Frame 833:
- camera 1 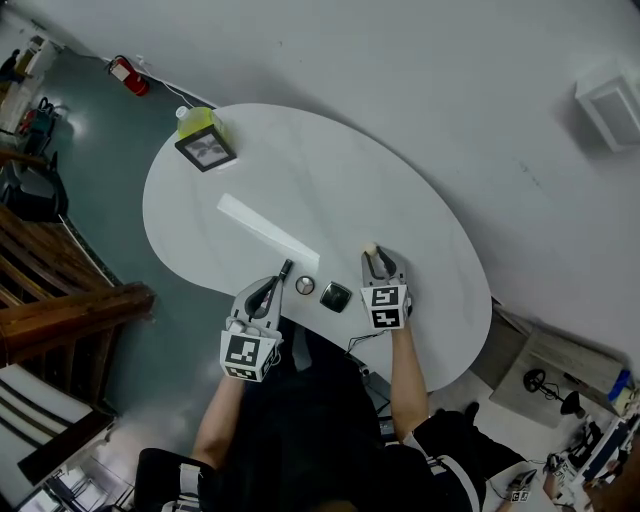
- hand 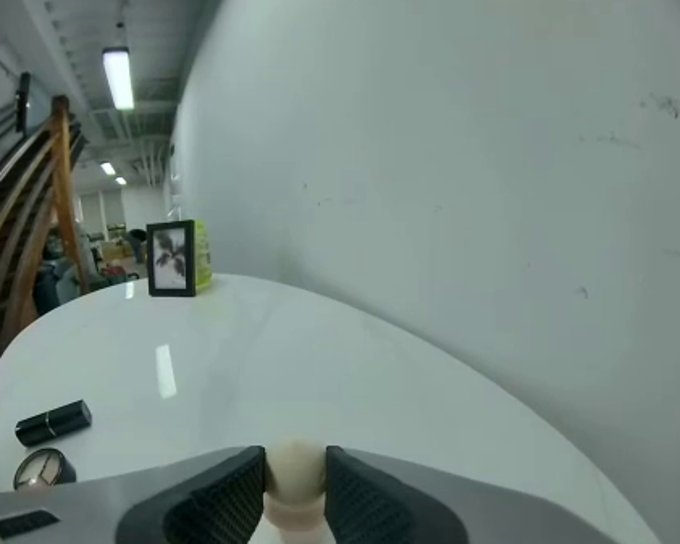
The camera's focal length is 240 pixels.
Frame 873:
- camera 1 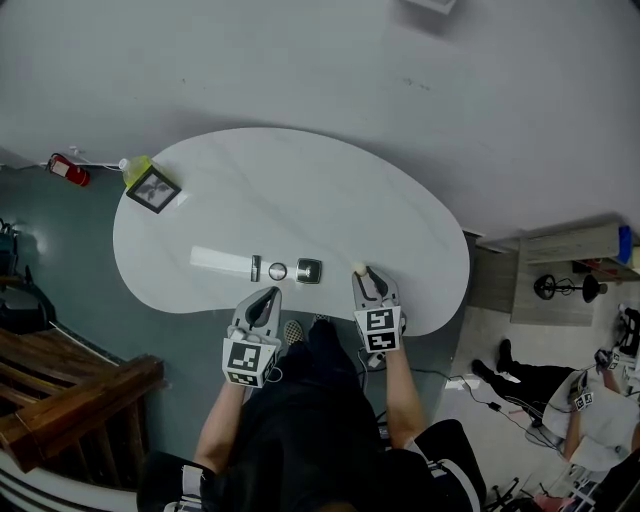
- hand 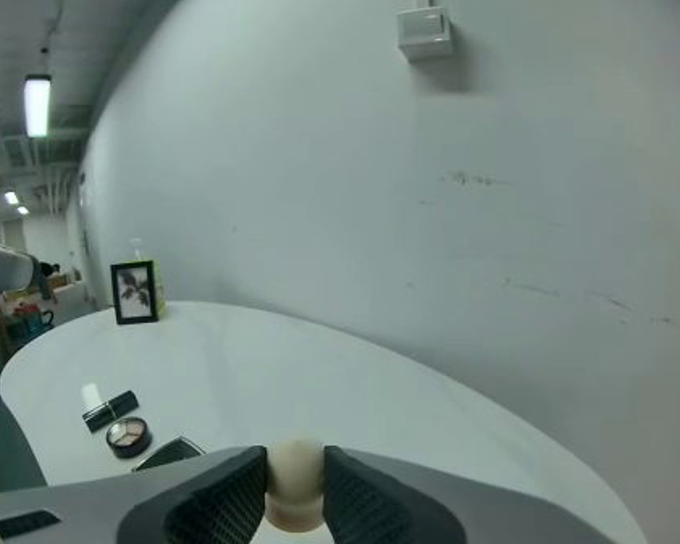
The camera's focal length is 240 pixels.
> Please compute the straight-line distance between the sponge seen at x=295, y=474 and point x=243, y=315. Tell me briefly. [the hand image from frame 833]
Measured in 3D, the distance from the sponge seen at x=295, y=474 to point x=243, y=315 is 33 cm.
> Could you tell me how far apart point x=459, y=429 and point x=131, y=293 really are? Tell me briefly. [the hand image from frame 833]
The Euclidean distance from point x=459, y=429 to point x=131, y=293 measures 67 cm.
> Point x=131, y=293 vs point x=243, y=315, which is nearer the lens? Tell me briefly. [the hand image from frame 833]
Comparing how far point x=131, y=293 and point x=243, y=315 are from the camera, the nearer is point x=243, y=315.
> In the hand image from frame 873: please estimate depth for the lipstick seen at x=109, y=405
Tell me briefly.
The lipstick seen at x=109, y=405 lies at roughly 19 cm from the camera.
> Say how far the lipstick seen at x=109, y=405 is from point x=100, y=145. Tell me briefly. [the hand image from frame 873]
The lipstick seen at x=109, y=405 and point x=100, y=145 sit about 285 cm from each other.
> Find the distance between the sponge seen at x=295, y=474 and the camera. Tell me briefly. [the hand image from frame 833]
Looking through the camera, the sponge seen at x=295, y=474 is about 8 cm away.
